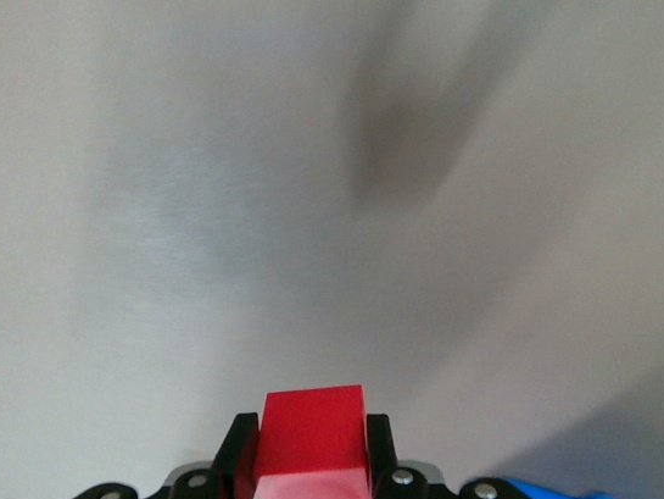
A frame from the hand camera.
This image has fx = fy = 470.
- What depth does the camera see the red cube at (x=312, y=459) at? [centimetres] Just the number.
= 14.0
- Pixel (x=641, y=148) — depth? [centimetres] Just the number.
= 22.1
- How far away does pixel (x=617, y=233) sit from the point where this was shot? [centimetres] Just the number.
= 25.0
